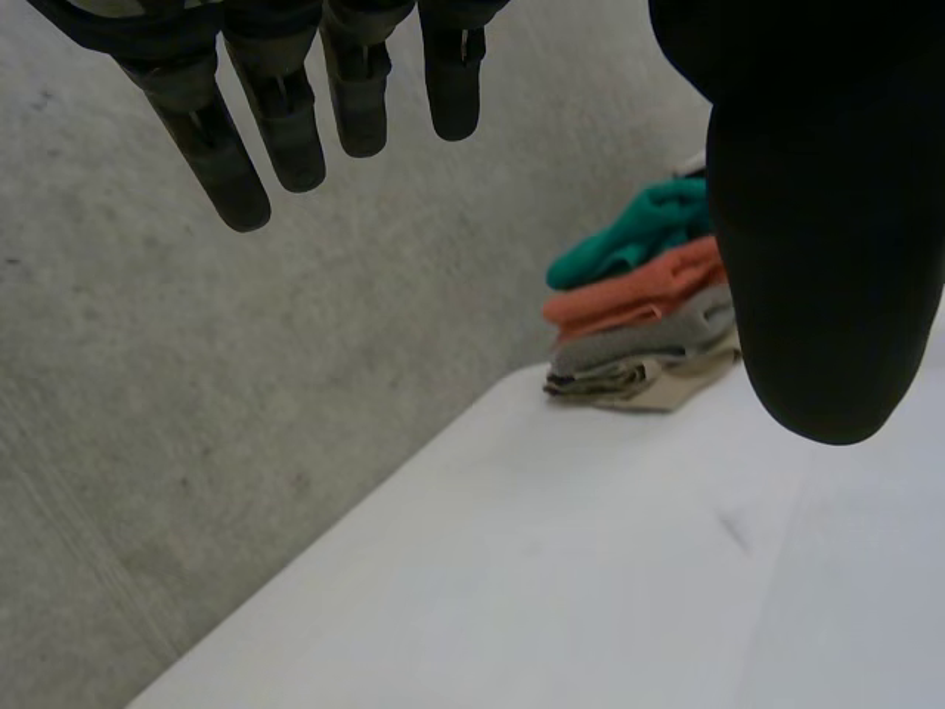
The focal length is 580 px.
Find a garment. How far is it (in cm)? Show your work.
Position in the image: (647, 384)
Endpoints: (641, 360), (654, 409)
Apparent span = sqrt((654 - 641)^2 + (409 - 360)^2) = 51 px
Real span ≈ 5.4 cm
Depth = focal length * real span / apparent span = 580 * 5.4 / 51 = 61.4 cm
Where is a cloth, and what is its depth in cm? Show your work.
Position in the image: (647, 294)
Endpoints: (627, 273), (646, 320)
Apparent span = sqrt((646 - 627)^2 + (320 - 273)^2) = 51 px
Real span ≈ 5.4 cm
Depth = focal length * real span / apparent span = 580 * 5.4 / 51 = 61.4 cm
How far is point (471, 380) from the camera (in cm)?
96.6
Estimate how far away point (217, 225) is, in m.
0.703
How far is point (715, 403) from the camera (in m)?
0.574
